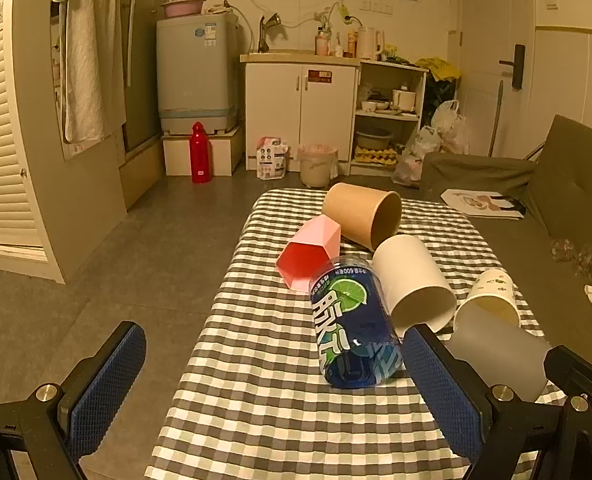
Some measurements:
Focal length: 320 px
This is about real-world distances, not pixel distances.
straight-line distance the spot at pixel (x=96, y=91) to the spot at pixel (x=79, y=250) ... 676 mm
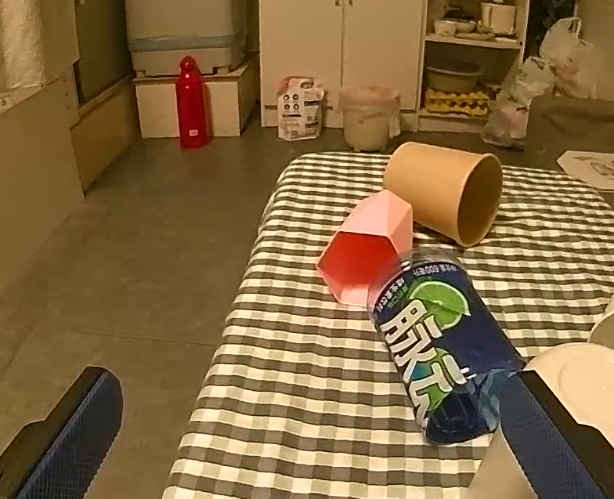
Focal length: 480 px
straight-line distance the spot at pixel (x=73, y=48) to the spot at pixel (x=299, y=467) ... 1557 mm
